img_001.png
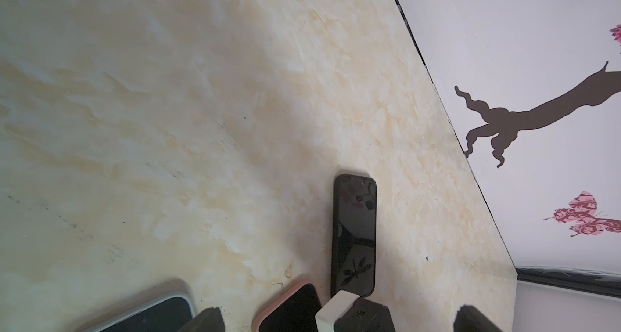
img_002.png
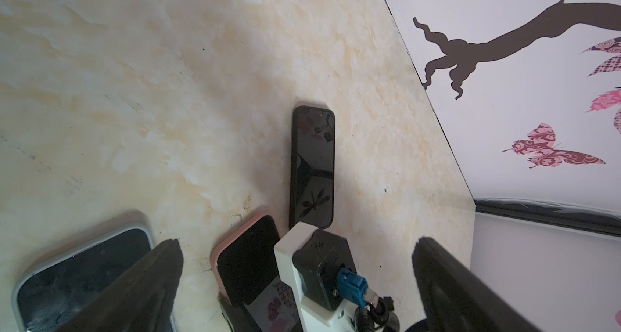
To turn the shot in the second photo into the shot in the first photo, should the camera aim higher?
yes
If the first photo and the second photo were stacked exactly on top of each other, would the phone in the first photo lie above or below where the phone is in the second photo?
below
